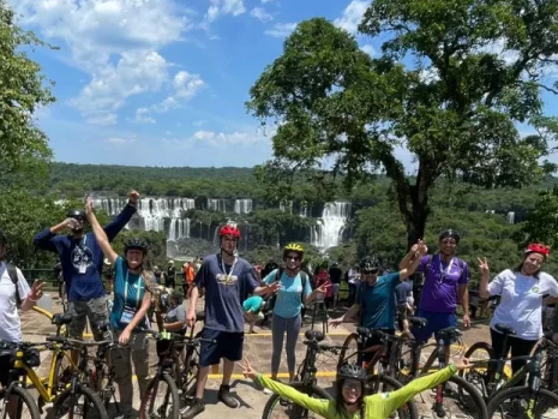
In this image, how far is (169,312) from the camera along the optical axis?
6.61 meters

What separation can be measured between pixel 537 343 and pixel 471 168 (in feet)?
32.7

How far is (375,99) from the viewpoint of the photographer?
13.5 metres

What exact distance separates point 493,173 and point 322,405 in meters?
12.0

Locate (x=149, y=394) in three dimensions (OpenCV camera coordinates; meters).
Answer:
(-1.18, 1.68, 4.18)

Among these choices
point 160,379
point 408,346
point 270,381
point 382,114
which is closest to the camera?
point 270,381

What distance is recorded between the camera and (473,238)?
147 ft

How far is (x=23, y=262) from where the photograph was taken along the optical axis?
26.9 m

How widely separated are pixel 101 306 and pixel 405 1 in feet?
43.5

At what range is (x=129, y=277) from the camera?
440cm

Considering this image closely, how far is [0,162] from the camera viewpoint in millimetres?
12642

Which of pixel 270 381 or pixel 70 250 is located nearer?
pixel 270 381

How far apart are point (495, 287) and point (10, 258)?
28.6 meters

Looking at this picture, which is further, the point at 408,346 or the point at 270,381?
the point at 408,346

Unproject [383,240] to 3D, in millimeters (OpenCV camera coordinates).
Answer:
(10621, 3403, 52333)

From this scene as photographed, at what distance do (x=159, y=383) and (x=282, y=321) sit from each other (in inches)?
63.7

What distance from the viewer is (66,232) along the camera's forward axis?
4.85m

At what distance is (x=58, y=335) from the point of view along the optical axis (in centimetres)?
392

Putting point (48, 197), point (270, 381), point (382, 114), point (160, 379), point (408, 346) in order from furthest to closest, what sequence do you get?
point (48, 197), point (382, 114), point (408, 346), point (160, 379), point (270, 381)

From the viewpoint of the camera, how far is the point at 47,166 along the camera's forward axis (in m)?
19.2

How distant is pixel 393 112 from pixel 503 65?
399cm

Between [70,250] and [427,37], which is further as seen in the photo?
[427,37]

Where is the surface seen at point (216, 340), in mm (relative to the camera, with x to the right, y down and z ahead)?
(-648, 1347, 4857)
